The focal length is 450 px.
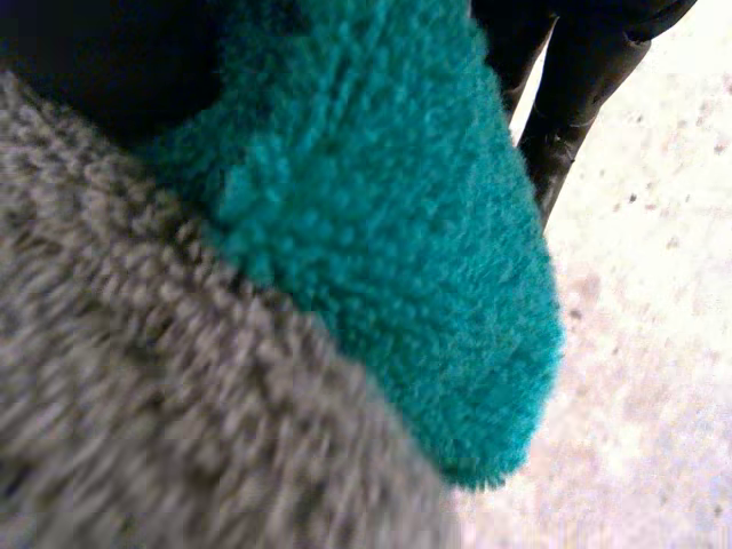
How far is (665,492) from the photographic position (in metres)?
0.44

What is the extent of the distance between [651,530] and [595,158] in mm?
383

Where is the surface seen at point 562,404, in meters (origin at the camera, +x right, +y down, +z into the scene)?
(0.205, 0.137, 0.460)

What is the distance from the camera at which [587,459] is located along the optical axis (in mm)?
450

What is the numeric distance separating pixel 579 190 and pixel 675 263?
125 millimetres

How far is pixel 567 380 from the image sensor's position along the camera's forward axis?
0.46 m

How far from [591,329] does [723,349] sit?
5.15 inches

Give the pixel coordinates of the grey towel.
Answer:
(137,402)

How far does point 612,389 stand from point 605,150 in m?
0.26

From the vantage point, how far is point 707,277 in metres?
0.47

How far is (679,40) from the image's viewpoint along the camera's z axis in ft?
1.66

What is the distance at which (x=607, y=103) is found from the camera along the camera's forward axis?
1.654 feet

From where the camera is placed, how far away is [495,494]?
45.1 centimetres

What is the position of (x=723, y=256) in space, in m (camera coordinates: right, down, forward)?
(0.380, -0.015, 0.469)

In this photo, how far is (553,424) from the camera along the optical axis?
0.46m
